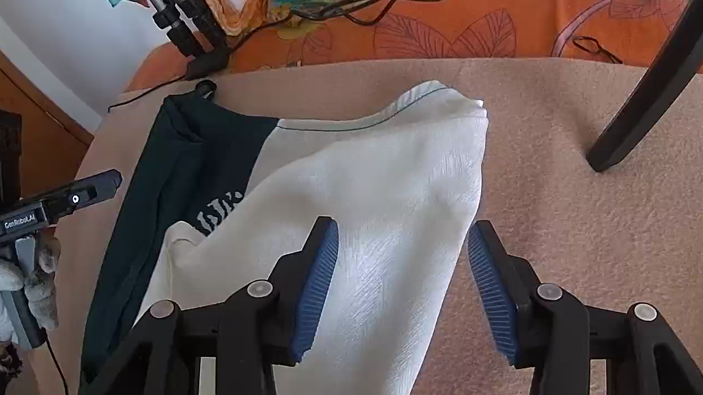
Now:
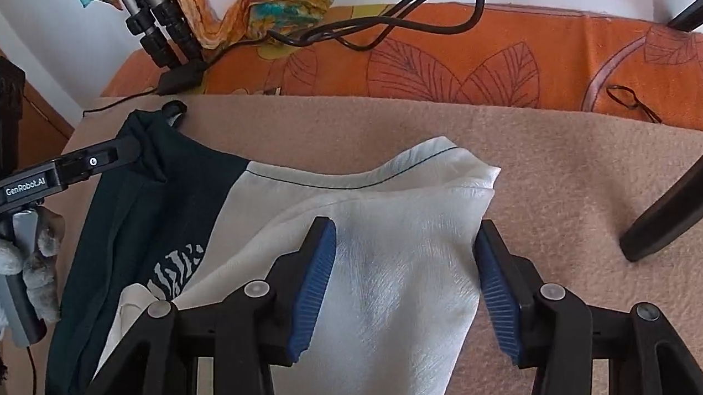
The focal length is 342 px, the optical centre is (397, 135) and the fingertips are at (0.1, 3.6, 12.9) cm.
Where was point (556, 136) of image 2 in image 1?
[528, 77]
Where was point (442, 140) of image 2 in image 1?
[434, 83]
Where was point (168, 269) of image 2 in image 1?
[210, 216]
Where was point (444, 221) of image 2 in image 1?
[439, 145]
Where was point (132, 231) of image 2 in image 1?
[175, 188]
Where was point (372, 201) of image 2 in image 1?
[381, 137]
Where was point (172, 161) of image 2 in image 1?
[208, 128]
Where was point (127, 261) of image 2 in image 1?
[171, 215]
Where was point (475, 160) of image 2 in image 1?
[463, 97]
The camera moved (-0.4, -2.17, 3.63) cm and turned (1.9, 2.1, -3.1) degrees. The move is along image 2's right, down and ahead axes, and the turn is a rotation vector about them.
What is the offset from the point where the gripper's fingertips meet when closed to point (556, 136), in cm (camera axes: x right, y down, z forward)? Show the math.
In image 1: (528, 77)
Lens distortion: small
Corrected for the turn = (528, 77) rotated by (-1.9, -2.1, 3.1) degrees = (516, 96)
Disparity in x = 516 - 556 = -40 px
Pixels from centre = 516 - 397 = 119 px
Depth = (focal length * move right - pixels from centre * move ahead) / disparity = (342 * (-0.4) - 119 * 3.63) / (-40) = (-136.8 - 431.97) / (-40) = -568.77 / (-40) = 14.2 cm
Right of the camera ~ 7.1 cm
Down from the camera ~ 0.0 cm
Offset = (right, down, depth) - fingertips = (7.1, 0.0, 14.2) - (0.1, 3.6, 12.9) = (7.0, -3.6, 1.3) cm
Between the fingers? no
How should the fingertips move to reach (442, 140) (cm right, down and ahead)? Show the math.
In image 1: (434, 83)
Lens distortion: small
Corrected for the turn = (434, 83) rotated by (-1.9, -2.1, 3.1) degrees = (424, 96)
Disparity in y = 96 - 140 = -44 px
Pixels from centre = 96 - 135 = -39 px
Depth = (focal length * move down - pixels from centre * move ahead) / disparity = (342 * (-2.17) - (-39) * 3.63) / (-44) = (-742.14 - (-141.57)) / (-44) = -600.57 / (-44) = 13.6 cm
Right of the camera = (x - centre x) * depth / focal length = (442 - 397) * 13.6 / 342 = 1.8 cm
Down from the camera = (y - centre y) * depth / focal length = (140 - 135) * 13.6 / 342 = 0.2 cm
Offset = (right, down, depth) - fingertips = (1.8, 0.2, 13.6) - (0.1, 3.6, 12.9) = (1.7, -3.4, 0.7) cm
Between the fingers? no
